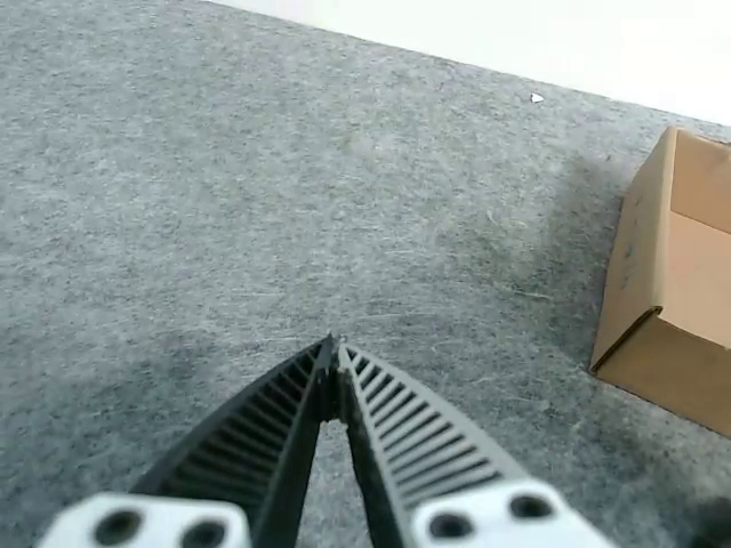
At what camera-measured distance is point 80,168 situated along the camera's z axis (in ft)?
0.914

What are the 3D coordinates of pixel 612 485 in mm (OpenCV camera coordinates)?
(95, 81, 200)

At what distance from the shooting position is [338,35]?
1.384 feet

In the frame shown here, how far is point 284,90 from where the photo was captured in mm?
355

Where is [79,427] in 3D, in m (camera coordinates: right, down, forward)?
(-0.104, 0.055, 0.188)

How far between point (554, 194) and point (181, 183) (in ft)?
0.722

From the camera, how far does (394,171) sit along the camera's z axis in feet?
1.022

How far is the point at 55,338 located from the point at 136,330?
0.031 m

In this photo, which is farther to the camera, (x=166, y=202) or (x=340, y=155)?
(x=340, y=155)

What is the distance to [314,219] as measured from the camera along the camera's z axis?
27.5 centimetres

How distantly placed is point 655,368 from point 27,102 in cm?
36.6

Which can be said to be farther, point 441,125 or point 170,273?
point 441,125

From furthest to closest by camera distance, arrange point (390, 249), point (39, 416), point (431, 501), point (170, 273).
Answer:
1. point (390, 249)
2. point (170, 273)
3. point (39, 416)
4. point (431, 501)

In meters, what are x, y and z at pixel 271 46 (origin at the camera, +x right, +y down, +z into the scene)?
(-0.073, -0.175, 0.395)

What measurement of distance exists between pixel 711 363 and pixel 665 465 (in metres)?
0.046

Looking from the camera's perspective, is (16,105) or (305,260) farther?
(16,105)

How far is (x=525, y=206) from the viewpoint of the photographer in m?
0.307

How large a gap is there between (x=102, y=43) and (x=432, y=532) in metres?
0.405

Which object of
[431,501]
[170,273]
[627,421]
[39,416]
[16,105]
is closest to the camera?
[431,501]

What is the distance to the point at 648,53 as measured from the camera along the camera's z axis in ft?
1.282

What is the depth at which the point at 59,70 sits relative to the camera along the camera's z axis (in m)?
0.337

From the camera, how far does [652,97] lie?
1.356ft

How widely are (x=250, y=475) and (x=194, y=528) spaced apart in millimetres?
17
